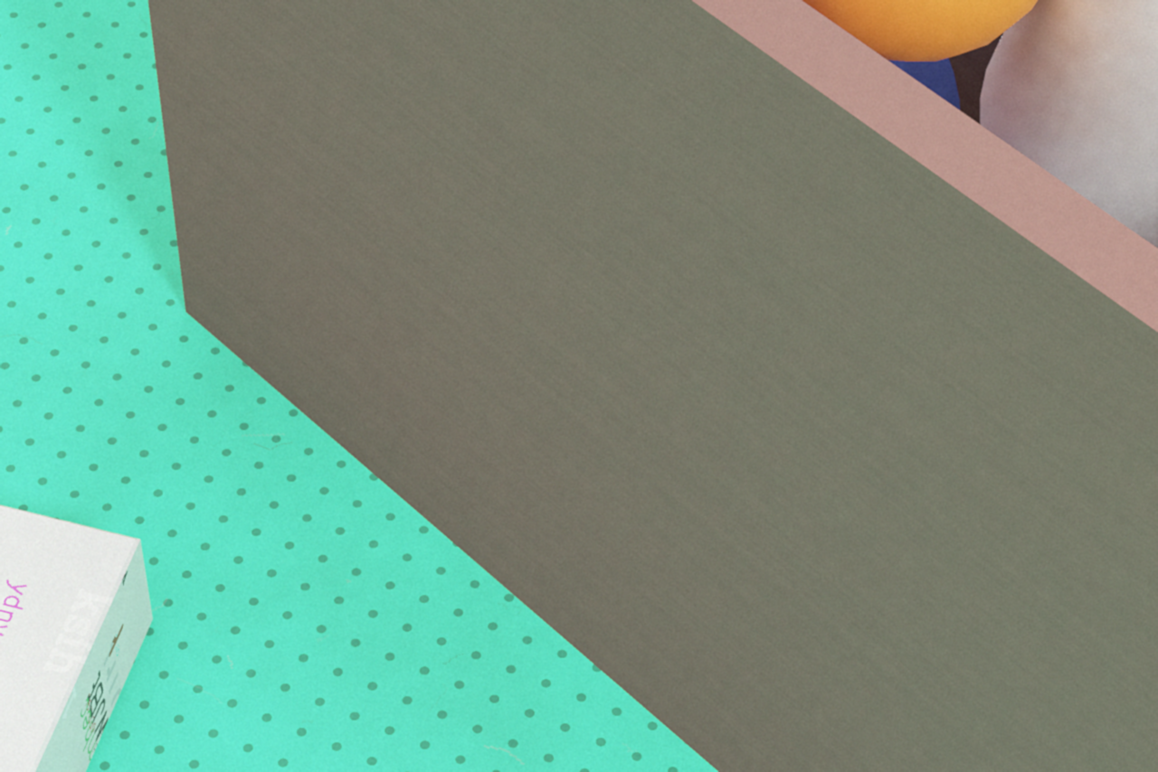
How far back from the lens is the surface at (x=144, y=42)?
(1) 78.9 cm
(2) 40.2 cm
1
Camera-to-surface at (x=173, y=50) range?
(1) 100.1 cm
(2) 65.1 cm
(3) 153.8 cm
2
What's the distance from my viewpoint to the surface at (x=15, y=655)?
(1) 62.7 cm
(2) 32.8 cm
1
